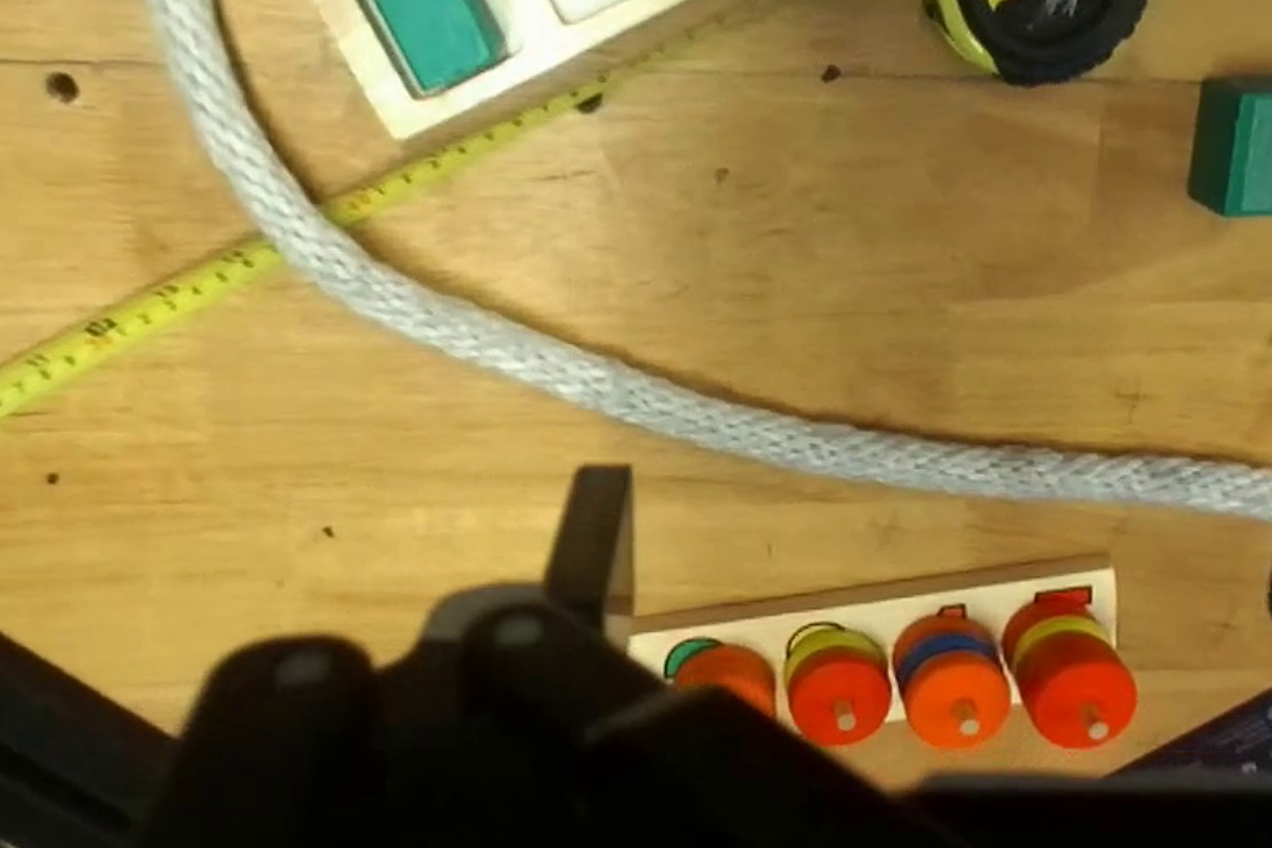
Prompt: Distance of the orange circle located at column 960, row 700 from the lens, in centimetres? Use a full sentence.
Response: From the viewpoint of this photo, the orange circle located at column 960, row 700 is 41.9 centimetres away.

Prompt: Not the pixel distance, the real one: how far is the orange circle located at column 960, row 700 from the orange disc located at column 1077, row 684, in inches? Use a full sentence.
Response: The distance from the orange circle located at column 960, row 700 to the orange disc located at column 1077, row 684 is 1.6 inches.

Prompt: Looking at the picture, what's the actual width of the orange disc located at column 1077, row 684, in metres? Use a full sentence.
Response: In reality, the orange disc located at column 1077, row 684 is 0.036 metres wide.

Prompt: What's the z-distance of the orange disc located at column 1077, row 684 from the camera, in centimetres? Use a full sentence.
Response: The range from the camera to the orange disc located at column 1077, row 684 is 41.0 centimetres.

